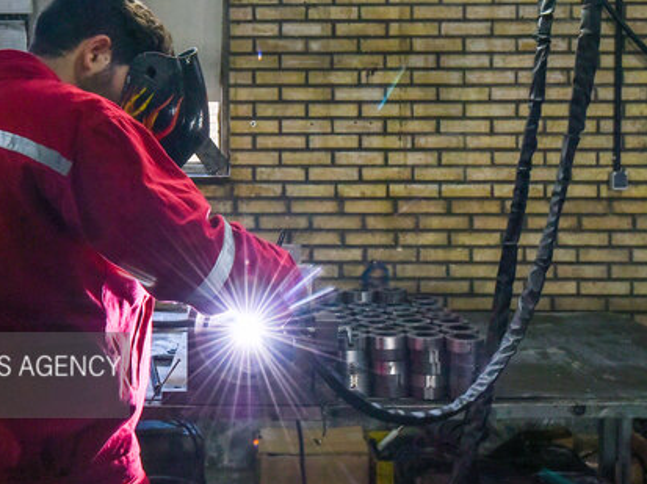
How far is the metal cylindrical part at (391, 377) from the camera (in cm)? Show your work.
Endpoints: (389, 360), (389, 398)
Physical span ≈ 13.9 cm
Span in the image = 398 - 360 = 38 px
Focal length ≈ 660 px
Distance = focal length × physical span / span in the image = 660 × 13.9 / 38 = 241.4 cm
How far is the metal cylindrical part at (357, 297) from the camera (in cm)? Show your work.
Endpoints: (338, 297), (376, 295)
Physical span ≈ 19.4 cm
Span in the image = √((376 - 338)² + (297 - 295)²) = 38 px
Distance = focal length × physical span / span in the image = 660 × 19.4 / 38 = 336.9 cm
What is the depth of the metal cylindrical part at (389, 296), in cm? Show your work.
Endpoints: (375, 295), (407, 295)
Physical span ≈ 16.4 cm
Span in the image = 407 - 375 = 32 px
Distance = focal length × physical span / span in the image = 660 × 16.4 / 32 = 338.2 cm
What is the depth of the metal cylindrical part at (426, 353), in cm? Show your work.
Endpoints: (426, 331), (426, 374)
Physical span ≈ 15.2 cm
Span in the image = 374 - 331 = 43 px
Distance = focal length × physical span / span in the image = 660 × 15.2 / 43 = 233.3 cm
